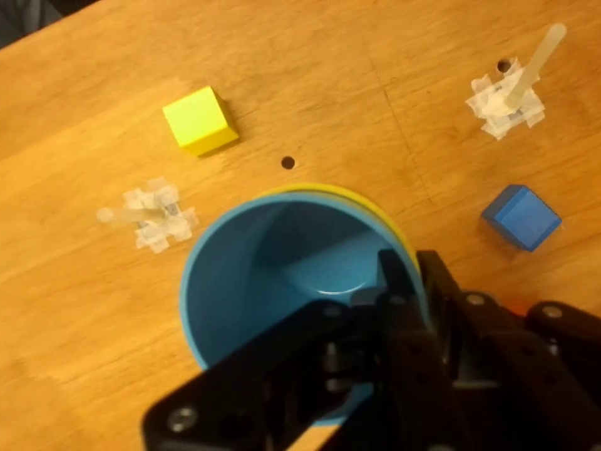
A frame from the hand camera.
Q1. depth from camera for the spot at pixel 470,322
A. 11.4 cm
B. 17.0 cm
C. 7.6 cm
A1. A. 11.4 cm

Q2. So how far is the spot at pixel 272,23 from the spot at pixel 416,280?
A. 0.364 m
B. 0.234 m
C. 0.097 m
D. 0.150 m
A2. B. 0.234 m

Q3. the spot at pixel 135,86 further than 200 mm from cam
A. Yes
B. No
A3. A. Yes

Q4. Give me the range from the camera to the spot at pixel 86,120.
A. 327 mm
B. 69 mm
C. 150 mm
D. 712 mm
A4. A. 327 mm

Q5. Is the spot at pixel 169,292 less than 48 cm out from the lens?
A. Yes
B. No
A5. A. Yes

